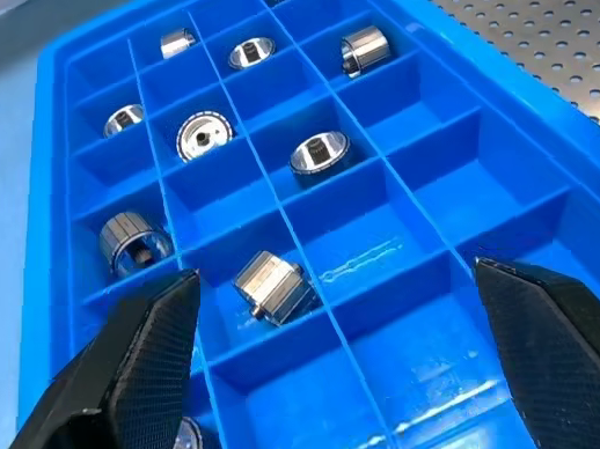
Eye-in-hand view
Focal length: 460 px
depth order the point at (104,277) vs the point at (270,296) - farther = The point at (104,277)
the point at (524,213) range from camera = 175 millimetres
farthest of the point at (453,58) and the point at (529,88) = The point at (453,58)
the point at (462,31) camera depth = 218 millimetres
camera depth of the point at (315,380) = 195 millimetres
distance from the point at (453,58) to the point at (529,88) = 45 millimetres
